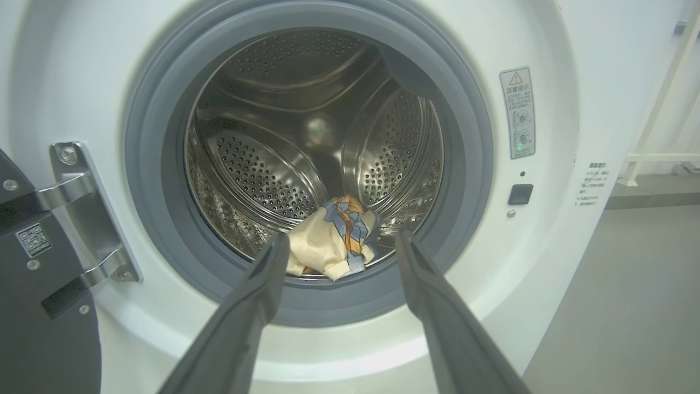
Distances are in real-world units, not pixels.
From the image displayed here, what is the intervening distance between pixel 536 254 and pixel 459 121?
17.9 centimetres

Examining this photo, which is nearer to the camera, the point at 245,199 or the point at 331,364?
the point at 331,364

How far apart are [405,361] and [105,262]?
1.125 feet

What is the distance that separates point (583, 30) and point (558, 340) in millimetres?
695

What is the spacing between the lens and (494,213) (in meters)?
0.280

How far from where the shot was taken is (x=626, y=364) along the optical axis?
53.6 centimetres

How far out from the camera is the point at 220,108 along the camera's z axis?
504 millimetres

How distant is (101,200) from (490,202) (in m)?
0.362

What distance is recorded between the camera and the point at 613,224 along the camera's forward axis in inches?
41.06

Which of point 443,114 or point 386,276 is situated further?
point 386,276

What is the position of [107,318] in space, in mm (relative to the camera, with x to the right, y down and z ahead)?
(-242, 131, 263)

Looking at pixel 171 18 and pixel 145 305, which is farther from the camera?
pixel 145 305

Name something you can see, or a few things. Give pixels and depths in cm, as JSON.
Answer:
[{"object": "steel drum", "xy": [306, 137], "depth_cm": 55.6}, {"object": "clothes", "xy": [333, 246], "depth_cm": 38.4}]

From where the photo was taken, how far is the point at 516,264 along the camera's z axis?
30.0cm

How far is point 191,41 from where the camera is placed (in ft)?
0.618

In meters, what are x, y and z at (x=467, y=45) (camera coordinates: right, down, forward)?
(0.096, -0.114, 0.209)

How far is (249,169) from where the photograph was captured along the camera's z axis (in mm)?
594

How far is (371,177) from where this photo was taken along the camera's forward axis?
64.1 cm
